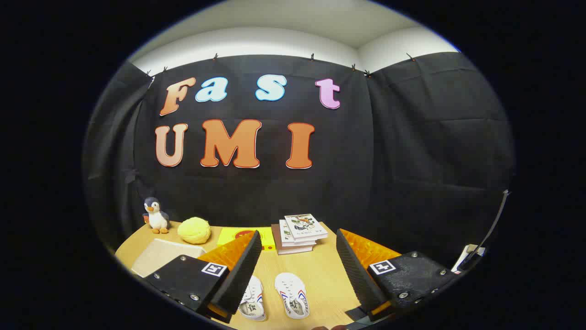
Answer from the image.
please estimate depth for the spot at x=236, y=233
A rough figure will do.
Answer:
64 centimeters.
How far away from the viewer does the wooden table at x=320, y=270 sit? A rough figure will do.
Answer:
43 centimeters.
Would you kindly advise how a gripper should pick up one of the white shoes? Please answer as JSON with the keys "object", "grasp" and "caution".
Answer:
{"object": "white shoe", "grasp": "close the fingers gently on both sides of the shoe", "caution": "avoid squeezing hard or knocking the other shoe beside it"}
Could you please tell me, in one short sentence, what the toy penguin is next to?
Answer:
The toy penguin is next to a fluffy yellow ball-shaped object.
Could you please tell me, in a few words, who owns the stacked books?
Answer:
Sorry, the photo can't show that.
